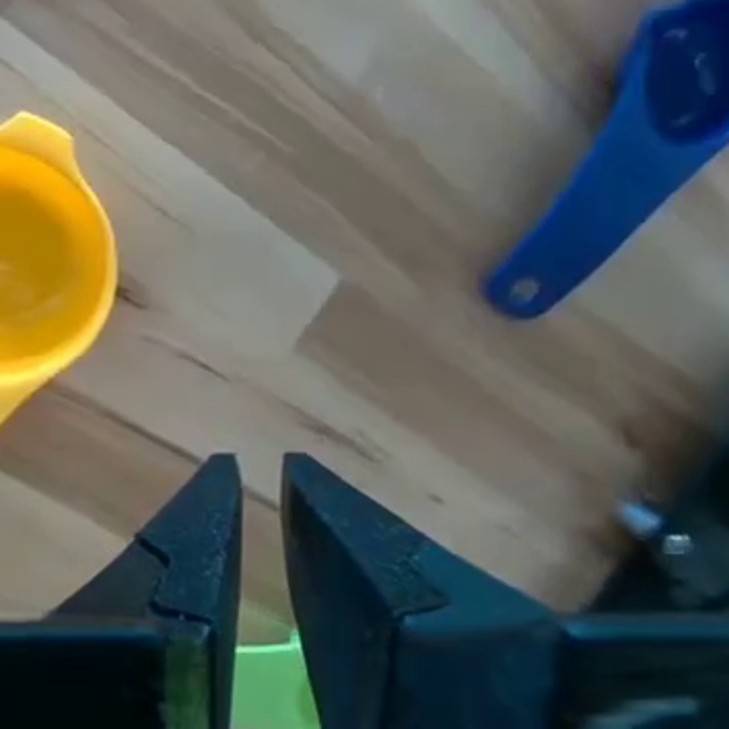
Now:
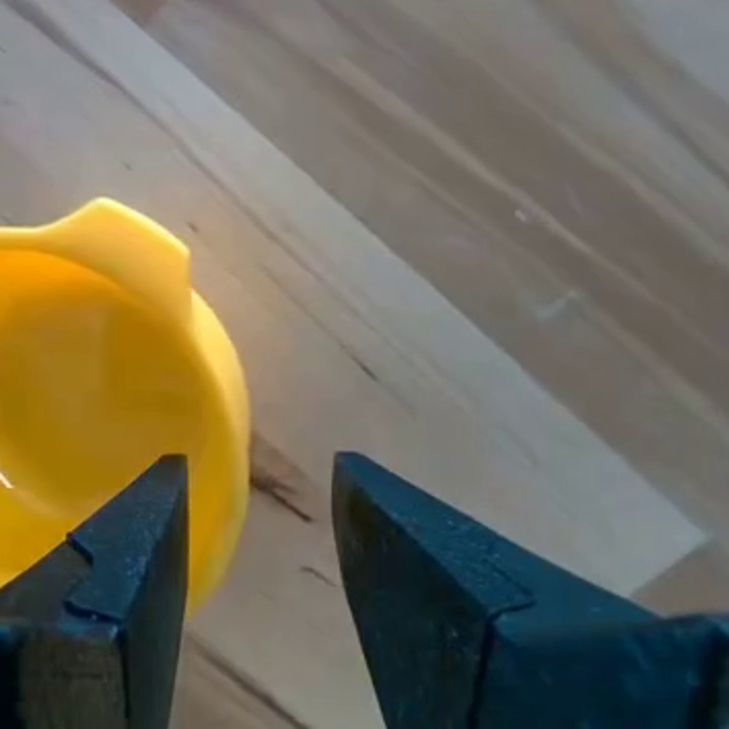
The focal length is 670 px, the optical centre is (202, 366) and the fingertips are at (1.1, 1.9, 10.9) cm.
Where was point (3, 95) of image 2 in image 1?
out of view
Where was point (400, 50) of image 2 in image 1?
[152, 28]
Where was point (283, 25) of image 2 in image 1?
[87, 15]
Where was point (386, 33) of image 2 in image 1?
[143, 19]
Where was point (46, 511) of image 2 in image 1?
out of view
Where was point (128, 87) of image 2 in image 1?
out of view
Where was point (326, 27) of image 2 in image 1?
[110, 15]
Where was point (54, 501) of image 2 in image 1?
out of view
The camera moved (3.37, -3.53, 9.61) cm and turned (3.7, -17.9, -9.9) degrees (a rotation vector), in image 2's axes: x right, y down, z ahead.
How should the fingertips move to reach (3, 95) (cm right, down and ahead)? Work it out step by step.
In image 1: out of view, so can't triangulate
Depth by eye ≈ 13.1 cm
Right of the camera = (x - centre x) · depth / focal length = (3 - 202) · 13.1 / 670 = -3.9 cm
Down from the camera = (y - centre y) · depth / focal length = (95 - 366) · 13.1 / 670 = -5.3 cm
Offset = (right, down, depth) - fingertips = (-3.9, -5.3, 13.1) - (1.1, 1.9, 10.9) = (-5.0, -7.2, 2.2) cm
Between the fingers? no
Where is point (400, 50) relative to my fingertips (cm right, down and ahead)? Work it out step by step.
In image 1: (152, 28)
Lens distortion: small, but the parallax is too slight for a reliable depth
Depth by eye ≈ 11.7 cm
Right of the camera = (x - centre x) · depth / focal length = (400 - 202) · 11.7 / 670 = 3.5 cm
Down from the camera = (y - centre y) · depth / focal length = (50 - 366) · 11.7 / 670 = -5.5 cm
Offset = (right, down, depth) - fingertips = (3.5, -5.5, 11.7) - (1.1, 1.9, 10.9) = (2.4, -7.4, 0.8) cm
Between the fingers? no
